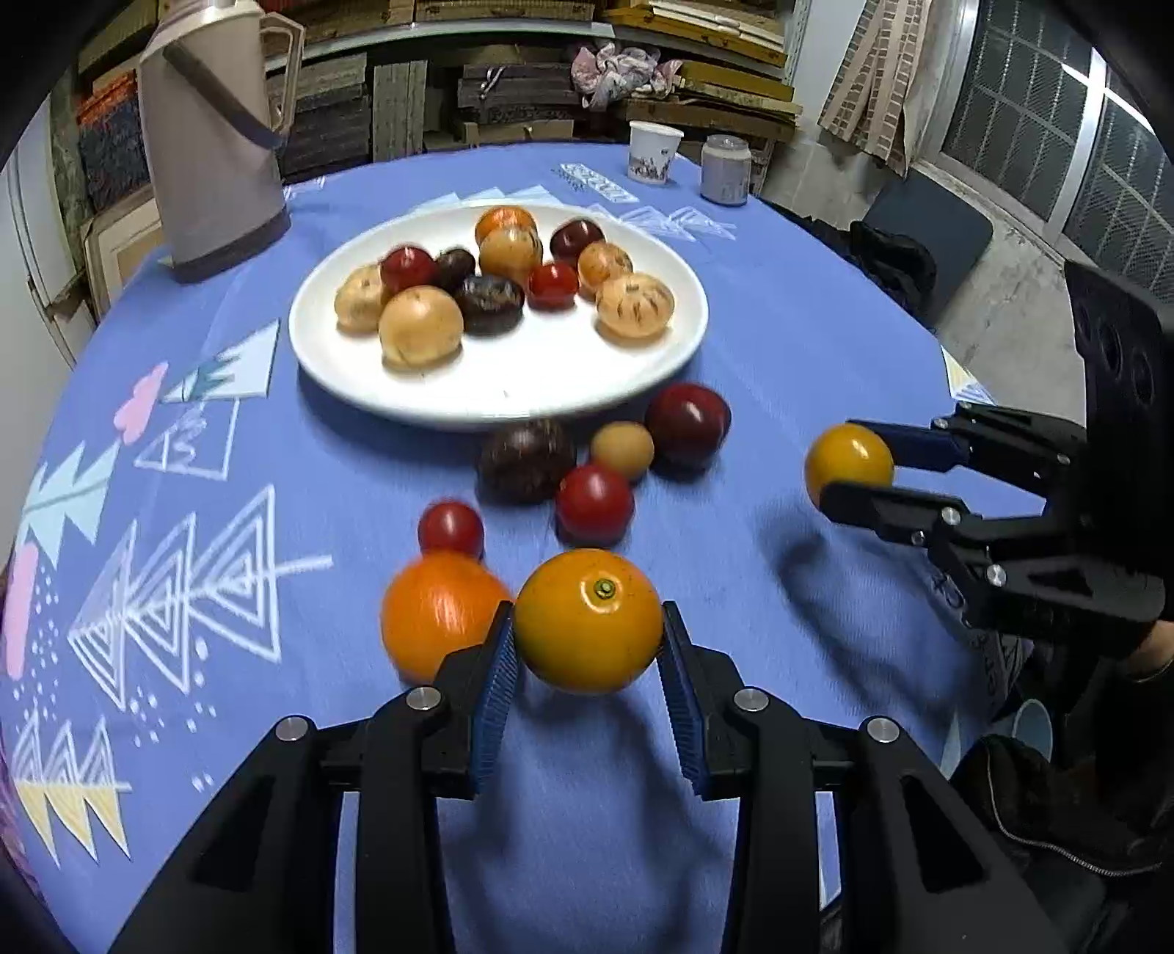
Does the dark wrinkled fruit near (523, 465) fail to be nearer the camera than the orange near (588, 624)? -> yes
Viewed upside down, would the orange near (588, 624) look lower in the photo than the dark wrinkled fruit near (523, 465)? -> no
If the camera fired its flash, would the dark wrinkled fruit near (523, 465) catch less of that light than the orange near (588, 624)? -> yes
